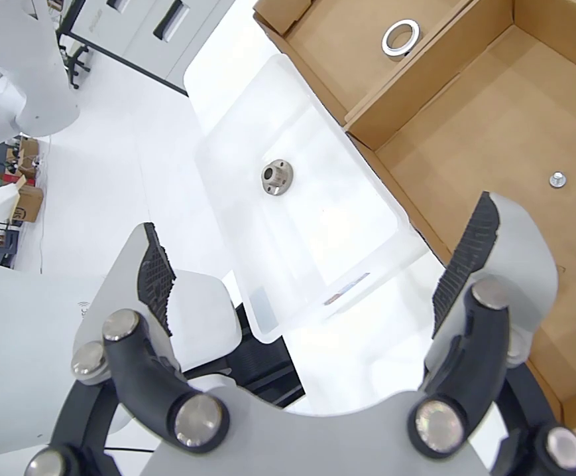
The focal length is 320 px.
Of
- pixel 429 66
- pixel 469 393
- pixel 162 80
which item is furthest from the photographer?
pixel 162 80

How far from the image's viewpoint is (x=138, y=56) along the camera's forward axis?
3.037ft

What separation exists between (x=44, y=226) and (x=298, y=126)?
4473 mm

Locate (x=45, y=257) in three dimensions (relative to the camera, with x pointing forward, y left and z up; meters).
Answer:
(3.631, 2.585, -0.198)

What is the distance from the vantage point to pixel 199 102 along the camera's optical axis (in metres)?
0.685

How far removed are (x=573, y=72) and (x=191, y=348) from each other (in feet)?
1.841

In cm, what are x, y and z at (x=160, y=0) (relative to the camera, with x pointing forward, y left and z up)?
(81.4, 34.9, 63.0)

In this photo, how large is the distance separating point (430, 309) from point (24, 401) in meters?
0.432

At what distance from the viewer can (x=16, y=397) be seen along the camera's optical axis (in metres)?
0.359

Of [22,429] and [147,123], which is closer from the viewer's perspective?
[22,429]

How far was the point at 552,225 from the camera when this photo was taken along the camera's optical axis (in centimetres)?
25.1

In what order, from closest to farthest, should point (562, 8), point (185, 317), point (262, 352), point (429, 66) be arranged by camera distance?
point (562, 8), point (429, 66), point (185, 317), point (262, 352)

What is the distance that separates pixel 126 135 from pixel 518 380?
10.729 ft

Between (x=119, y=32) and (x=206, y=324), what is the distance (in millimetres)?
846

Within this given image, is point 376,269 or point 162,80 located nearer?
point 376,269

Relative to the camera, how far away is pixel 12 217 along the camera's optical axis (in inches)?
145.66

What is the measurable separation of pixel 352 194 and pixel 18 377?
0.412 m

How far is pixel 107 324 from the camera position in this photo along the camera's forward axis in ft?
0.284

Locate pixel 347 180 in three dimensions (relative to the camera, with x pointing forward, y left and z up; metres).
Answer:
(0.402, -0.071, 0.072)

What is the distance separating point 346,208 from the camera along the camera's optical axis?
1.309 feet

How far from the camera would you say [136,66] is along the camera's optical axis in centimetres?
95.1

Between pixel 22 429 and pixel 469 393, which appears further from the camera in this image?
pixel 22 429

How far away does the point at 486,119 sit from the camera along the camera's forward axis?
296mm
